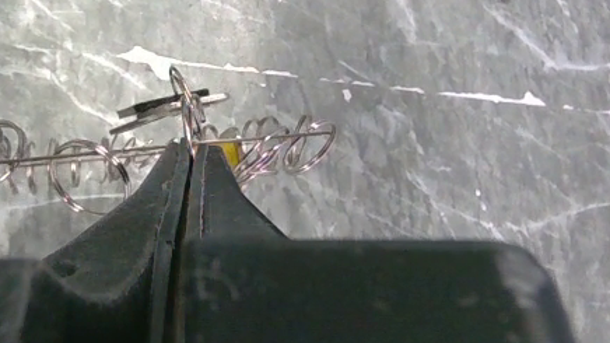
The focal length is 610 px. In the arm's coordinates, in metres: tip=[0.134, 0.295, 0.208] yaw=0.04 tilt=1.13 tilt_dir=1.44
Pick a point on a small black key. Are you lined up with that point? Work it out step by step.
Small black key: pixel (167, 109)
Where the gripper would land if lowered vertically: (85, 197)
Gap right in the image ~ 0.043 m
Gap up in the image ~ 0.050 m
Image right, in the arm's axes = (cos(yaw), sin(yaw)) = (cos(0.04), sin(0.04)) = (0.999, 0.040)
Image up, in the arm's axes = (-sin(yaw), cos(yaw)) = (-0.040, 0.999)
Move = gap right * image right + gap up * image up = 0.043 * (0.999, 0.040) + 0.050 * (-0.040, 0.999) = (0.041, 0.052) m
New position = tip + move = (0.134, 0.295) + (0.041, 0.052) = (0.175, 0.347) m
Length of the move = sqrt(0.041**2 + 0.052**2) = 0.066 m
Lined up (within 0.02 m)? 0.066 >= 0.02, so no
